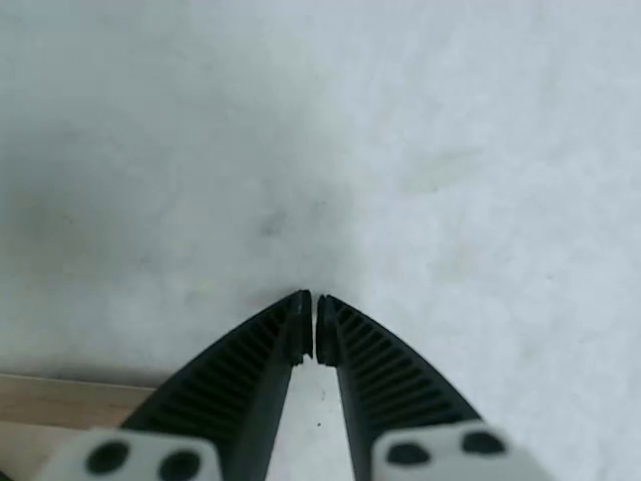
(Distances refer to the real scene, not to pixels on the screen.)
Euclidean distance pixel (410, 138) to pixel (115, 144): 7.9 centimeters
farther from lens, pixel (451, 195) or pixel (102, 459): Pixel (451, 195)
range pixel (439, 446) to pixel (102, 459): 5.1 centimeters
